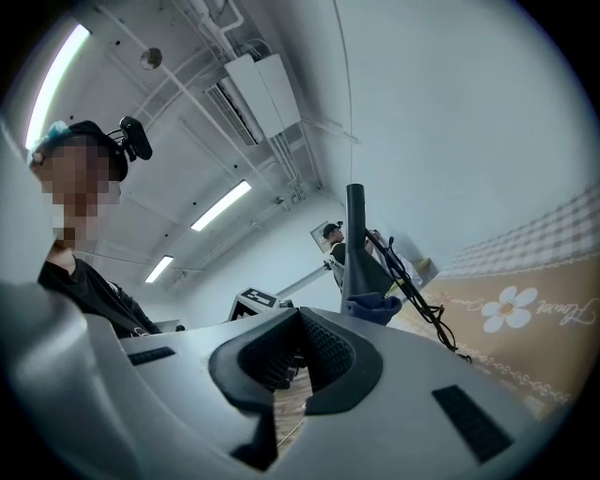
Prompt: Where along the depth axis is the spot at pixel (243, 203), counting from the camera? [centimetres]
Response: About 282.8 cm.

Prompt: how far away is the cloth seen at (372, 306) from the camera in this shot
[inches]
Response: About 6.9 in.

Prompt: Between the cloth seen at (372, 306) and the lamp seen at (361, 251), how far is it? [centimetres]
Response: About 12.9 cm.

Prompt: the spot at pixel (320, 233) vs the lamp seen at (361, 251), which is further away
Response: The spot at pixel (320, 233).

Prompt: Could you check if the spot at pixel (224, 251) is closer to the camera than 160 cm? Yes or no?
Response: No.

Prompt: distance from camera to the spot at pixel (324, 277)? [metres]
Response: About 2.736 m.

